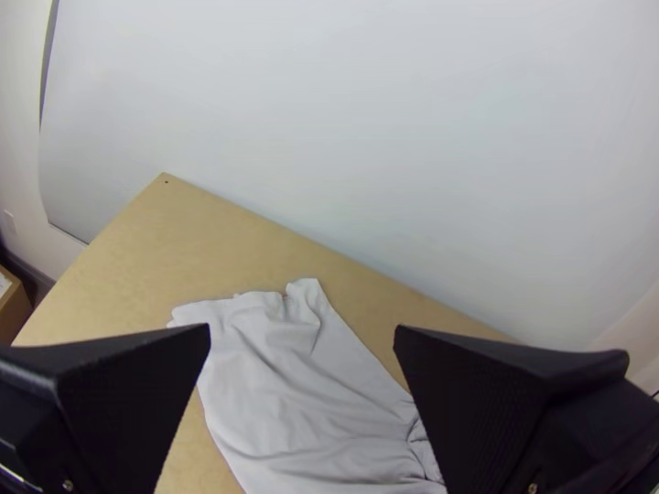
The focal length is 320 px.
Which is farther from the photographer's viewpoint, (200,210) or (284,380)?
(200,210)

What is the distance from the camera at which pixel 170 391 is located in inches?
2.79

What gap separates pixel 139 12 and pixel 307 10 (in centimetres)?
29.7

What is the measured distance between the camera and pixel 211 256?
484 millimetres

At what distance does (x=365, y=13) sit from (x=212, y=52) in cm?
24.9

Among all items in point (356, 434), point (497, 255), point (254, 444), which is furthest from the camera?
point (497, 255)

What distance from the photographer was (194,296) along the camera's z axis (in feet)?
1.371

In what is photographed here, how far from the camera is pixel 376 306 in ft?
1.939

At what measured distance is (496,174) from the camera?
1.705 ft

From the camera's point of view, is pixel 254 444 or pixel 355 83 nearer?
pixel 254 444

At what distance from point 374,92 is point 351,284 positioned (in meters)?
0.348

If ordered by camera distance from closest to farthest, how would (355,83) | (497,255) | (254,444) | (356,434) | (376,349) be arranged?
(254,444) < (356,434) < (355,83) < (376,349) < (497,255)

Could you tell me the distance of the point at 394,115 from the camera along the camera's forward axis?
0.476 meters

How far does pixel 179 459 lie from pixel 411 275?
23.04 inches

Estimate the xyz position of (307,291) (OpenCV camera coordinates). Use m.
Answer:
(-0.036, 0.072, 0.509)

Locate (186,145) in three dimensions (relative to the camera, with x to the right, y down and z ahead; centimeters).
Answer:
(-26.7, -19.4, 53.4)

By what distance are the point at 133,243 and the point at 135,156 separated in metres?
0.246

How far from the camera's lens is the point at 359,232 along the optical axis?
637mm

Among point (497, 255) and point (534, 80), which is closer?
point (534, 80)

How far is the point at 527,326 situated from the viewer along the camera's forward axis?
794mm

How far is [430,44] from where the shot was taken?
390 mm

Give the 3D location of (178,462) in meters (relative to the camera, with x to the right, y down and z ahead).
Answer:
(-0.158, 0.237, 0.256)

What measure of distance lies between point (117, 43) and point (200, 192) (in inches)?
13.92
